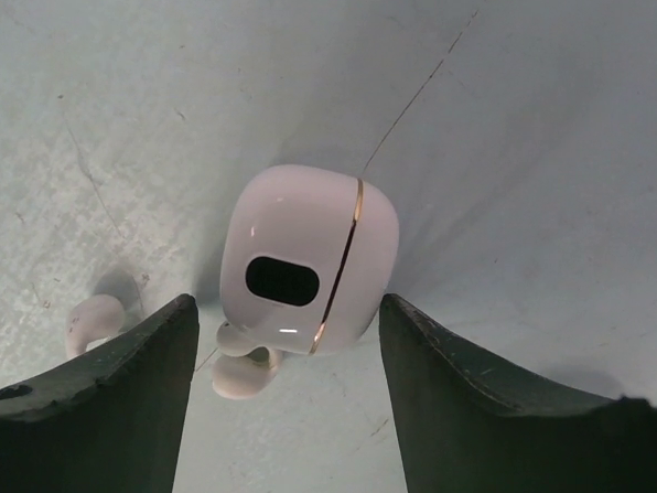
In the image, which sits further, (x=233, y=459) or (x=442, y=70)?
(x=233, y=459)

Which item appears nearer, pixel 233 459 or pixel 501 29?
pixel 501 29

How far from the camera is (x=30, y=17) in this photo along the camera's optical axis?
112mm

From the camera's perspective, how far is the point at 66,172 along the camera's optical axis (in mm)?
130

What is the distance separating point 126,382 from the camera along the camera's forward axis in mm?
84

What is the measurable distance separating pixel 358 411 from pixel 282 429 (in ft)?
0.10

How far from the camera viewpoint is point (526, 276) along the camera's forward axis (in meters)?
0.15

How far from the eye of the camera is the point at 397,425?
0.418 feet

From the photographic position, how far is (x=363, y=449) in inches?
7.18

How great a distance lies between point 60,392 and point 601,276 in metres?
0.15

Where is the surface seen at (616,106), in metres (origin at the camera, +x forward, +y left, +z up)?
(0.128, -0.074, 0.036)

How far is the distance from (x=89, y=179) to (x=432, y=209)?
99 millimetres

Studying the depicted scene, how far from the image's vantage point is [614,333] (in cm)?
16.1

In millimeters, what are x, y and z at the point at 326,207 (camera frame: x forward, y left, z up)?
(118, 1, 10)

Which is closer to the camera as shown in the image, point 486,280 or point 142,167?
point 142,167

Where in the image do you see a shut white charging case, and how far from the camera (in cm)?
(308,257), 11.9 cm

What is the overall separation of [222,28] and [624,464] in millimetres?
115

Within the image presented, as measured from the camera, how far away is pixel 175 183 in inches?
5.24
